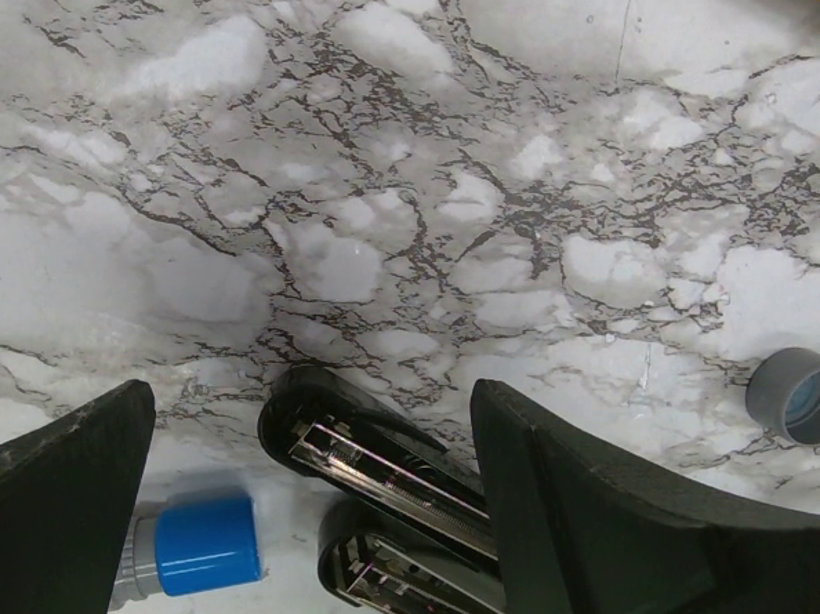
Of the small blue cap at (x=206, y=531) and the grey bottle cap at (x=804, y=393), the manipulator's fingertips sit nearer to the small blue cap.
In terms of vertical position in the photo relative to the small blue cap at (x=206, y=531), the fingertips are further up.
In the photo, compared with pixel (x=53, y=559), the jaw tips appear higher.
